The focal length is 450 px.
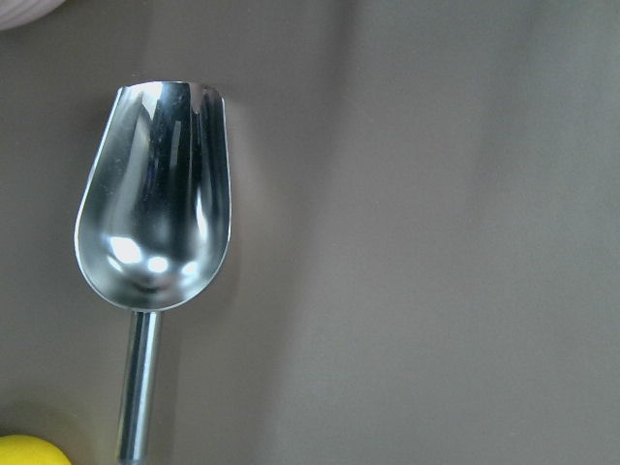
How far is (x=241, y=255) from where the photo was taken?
1.001 feet

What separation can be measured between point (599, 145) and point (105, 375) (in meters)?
0.365

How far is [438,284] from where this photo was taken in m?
0.291

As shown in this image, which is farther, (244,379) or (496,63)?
(244,379)

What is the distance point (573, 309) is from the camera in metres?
0.282

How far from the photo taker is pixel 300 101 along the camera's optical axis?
0.949ft

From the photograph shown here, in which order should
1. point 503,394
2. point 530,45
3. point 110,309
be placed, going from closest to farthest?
point 530,45, point 503,394, point 110,309

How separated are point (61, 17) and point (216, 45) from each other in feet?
0.365

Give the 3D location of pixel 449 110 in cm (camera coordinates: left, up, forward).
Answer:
(-8.6, 7.5, 27.9)

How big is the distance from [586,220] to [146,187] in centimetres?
27.5

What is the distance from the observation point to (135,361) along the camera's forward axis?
0.270 metres

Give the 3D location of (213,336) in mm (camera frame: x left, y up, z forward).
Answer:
(68, -74, 314)

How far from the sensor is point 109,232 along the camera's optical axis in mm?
283

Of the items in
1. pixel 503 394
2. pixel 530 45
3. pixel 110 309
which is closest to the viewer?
pixel 530 45

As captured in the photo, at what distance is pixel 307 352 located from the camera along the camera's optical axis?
30.6 cm

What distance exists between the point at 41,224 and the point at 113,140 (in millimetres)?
96

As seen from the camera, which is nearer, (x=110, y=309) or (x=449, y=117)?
(x=449, y=117)

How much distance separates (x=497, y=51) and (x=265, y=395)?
0.270m

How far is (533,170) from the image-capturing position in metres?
0.276

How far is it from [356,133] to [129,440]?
0.768 ft

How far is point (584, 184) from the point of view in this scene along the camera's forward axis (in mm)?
273

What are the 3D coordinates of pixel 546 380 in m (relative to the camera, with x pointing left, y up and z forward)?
(-0.152, -0.096, 0.288)
